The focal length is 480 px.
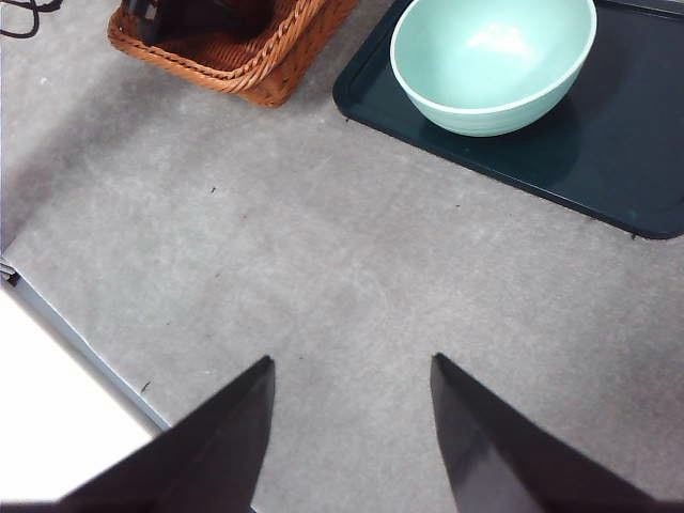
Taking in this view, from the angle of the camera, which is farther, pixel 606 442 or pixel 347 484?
pixel 347 484

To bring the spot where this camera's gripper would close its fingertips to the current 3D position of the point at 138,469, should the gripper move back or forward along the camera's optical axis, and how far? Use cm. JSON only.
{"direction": "back", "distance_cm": 4.9}

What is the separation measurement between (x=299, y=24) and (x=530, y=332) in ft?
0.86

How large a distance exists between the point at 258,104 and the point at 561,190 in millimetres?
256

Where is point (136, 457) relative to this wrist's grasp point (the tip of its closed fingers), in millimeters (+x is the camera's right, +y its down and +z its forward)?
(-35, 3, -46)

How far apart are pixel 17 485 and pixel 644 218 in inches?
17.71

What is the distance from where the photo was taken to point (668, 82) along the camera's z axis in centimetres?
30.7

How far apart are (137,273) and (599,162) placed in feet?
1.12

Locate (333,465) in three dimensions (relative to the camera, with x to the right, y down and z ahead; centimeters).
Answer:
(-1.0, 12.2, 28.0)

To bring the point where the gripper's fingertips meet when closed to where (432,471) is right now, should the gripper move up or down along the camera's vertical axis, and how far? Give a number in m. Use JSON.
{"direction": "down", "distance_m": 0.089}

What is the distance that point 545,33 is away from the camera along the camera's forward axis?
32.2 centimetres

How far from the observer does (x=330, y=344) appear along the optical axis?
0.31 m

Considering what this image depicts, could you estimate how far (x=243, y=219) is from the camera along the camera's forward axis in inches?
14.62

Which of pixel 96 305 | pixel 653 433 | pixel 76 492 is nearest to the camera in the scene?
pixel 76 492

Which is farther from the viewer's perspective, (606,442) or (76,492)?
(606,442)

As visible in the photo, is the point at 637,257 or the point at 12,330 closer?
the point at 637,257

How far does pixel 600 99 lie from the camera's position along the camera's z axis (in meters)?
0.32

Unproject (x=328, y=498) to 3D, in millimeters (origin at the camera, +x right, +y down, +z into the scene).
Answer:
(-12, 138, 274)

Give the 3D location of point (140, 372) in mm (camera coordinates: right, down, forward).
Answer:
(-150, 84, 345)

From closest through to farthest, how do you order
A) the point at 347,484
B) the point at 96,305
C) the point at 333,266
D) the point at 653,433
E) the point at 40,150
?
the point at 653,433, the point at 347,484, the point at 333,266, the point at 96,305, the point at 40,150

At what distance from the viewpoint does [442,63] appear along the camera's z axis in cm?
34.6

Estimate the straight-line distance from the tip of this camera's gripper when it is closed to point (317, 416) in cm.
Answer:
18.5

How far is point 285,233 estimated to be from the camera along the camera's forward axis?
35.4 centimetres

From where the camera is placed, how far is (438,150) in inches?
13.33

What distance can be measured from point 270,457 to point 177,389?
0.09 m

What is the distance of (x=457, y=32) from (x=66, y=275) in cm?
36.5

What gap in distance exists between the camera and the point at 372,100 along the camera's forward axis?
0.38 metres
